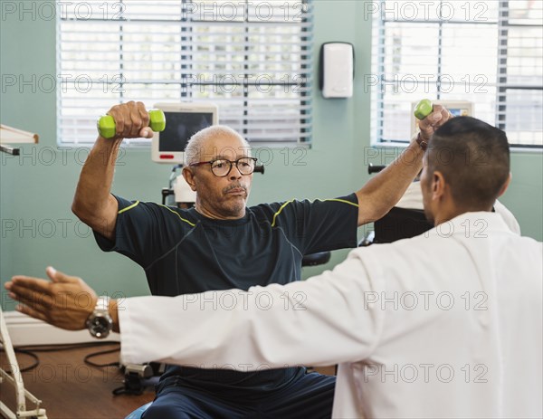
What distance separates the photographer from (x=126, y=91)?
14.1ft

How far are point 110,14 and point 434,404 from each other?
3449 mm

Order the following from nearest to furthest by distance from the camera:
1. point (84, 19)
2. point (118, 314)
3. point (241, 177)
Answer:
1. point (118, 314)
2. point (241, 177)
3. point (84, 19)

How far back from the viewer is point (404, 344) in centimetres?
133

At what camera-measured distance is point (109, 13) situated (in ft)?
13.9

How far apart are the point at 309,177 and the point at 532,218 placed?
1312 millimetres

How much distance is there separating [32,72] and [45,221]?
2.69 feet

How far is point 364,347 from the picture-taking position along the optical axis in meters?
1.31

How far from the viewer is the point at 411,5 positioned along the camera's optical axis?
173 inches

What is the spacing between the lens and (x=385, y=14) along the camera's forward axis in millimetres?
4367

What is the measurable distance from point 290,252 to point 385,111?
2.42 m

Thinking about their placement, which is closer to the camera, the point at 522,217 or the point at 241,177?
the point at 241,177

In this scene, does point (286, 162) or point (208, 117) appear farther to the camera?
point (286, 162)

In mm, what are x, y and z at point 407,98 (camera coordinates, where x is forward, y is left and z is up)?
(4445, -809, 661)

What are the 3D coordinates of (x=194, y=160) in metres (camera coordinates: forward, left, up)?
(2.34, 0.24, 0.15)

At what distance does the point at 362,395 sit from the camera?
1.42 metres

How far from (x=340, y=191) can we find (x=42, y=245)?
5.59 feet

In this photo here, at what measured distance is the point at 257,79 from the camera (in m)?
4.36

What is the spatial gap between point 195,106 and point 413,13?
1619 mm

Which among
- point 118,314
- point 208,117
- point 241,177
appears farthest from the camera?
point 208,117

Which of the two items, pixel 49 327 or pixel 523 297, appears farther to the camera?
pixel 49 327

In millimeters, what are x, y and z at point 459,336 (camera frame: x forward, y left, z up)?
(1335, -335, -226)

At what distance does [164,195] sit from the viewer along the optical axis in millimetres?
3434
